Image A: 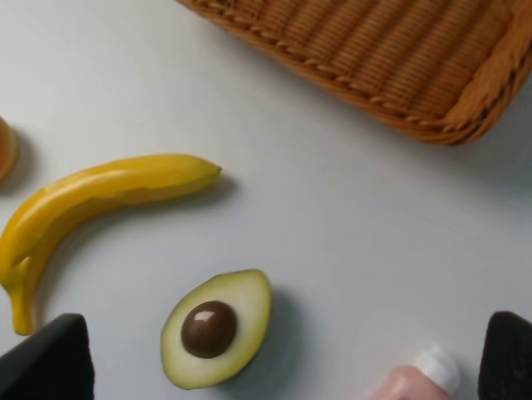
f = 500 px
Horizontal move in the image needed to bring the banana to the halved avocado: right.
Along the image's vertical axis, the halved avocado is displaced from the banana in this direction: down.
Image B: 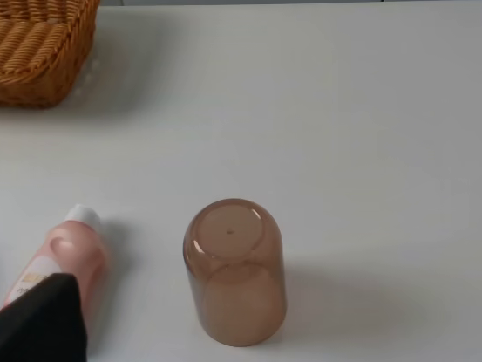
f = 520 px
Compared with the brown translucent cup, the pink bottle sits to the left in the photo.
